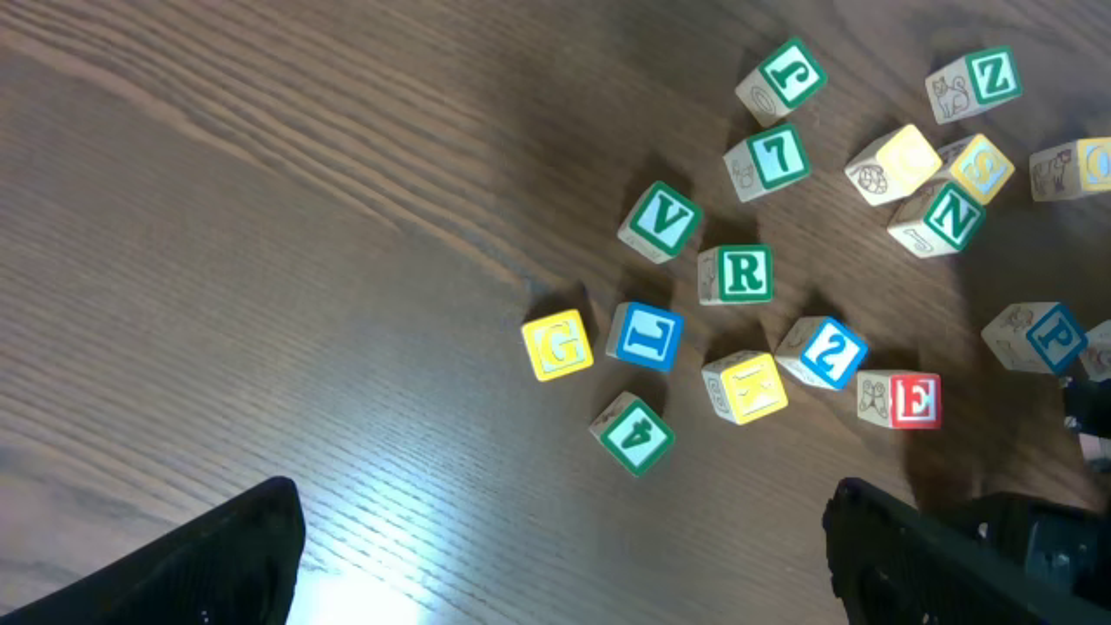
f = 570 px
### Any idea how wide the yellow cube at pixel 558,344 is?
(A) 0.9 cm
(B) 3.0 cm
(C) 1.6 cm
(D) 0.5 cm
B

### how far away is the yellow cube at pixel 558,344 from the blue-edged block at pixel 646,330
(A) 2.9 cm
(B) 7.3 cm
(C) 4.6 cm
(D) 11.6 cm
C

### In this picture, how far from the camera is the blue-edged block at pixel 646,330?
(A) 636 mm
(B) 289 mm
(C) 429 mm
B

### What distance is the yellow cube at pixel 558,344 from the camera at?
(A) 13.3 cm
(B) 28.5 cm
B

